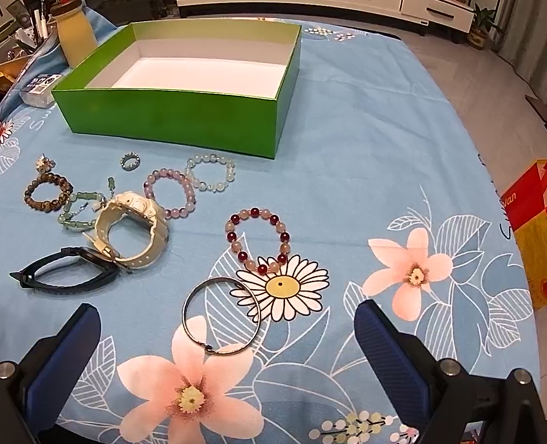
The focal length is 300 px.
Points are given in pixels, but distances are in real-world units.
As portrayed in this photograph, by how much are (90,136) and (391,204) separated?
360 millimetres

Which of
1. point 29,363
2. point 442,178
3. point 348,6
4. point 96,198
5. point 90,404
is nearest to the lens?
point 29,363

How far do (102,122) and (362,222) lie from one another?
0.306 meters

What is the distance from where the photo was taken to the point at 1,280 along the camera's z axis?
209 mm

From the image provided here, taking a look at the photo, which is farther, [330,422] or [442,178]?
[442,178]

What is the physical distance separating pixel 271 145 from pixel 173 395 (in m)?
0.237

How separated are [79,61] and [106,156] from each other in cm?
31.2

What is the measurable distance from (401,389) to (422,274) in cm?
19.6

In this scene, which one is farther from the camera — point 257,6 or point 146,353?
point 257,6

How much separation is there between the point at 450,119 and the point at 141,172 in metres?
0.426

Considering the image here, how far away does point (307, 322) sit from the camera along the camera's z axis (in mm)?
221

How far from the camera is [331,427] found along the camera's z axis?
0.178 metres

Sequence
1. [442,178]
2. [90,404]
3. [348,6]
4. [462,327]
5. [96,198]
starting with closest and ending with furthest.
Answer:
1. [90,404]
2. [462,327]
3. [96,198]
4. [442,178]
5. [348,6]

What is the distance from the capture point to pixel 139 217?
9.31 inches

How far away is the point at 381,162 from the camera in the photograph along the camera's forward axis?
0.315 metres

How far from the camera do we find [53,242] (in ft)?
0.785

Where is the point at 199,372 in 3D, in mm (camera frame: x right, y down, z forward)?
(-50, 109, 195)

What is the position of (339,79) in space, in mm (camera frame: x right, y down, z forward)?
(102, -206, 404)

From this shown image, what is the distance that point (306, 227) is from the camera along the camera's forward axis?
266 mm

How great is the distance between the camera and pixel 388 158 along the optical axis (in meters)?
0.320

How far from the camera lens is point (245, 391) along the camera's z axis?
19.0 cm

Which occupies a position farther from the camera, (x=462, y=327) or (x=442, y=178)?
(x=442, y=178)

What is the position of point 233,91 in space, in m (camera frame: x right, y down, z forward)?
(-0.049, -0.172, 0.371)
